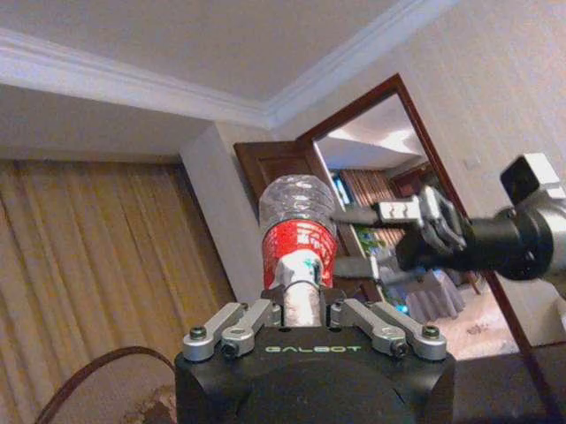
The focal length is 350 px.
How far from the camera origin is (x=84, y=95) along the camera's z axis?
165.3cm

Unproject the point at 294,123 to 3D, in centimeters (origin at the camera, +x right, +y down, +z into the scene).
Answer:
(8.3, -74.4, 278.5)

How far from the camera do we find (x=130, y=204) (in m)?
2.50

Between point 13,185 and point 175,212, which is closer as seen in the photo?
point 13,185

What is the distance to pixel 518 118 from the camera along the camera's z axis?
1.94 metres

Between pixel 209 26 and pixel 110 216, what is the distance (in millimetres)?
1372

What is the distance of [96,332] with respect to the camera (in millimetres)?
1966

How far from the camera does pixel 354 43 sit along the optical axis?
2.38m

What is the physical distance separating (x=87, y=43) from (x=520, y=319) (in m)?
2.74

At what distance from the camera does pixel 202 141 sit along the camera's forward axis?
2.47 metres

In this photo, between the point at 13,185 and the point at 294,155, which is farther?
the point at 294,155

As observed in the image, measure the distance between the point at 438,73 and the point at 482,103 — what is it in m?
0.33

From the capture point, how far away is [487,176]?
6.702ft

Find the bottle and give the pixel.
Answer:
(299,230)

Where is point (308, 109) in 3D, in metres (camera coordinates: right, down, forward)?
(0.184, -0.825, 2.701)

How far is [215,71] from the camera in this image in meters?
2.21

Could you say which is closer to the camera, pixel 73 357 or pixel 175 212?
pixel 73 357

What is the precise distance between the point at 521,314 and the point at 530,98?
121.9 cm
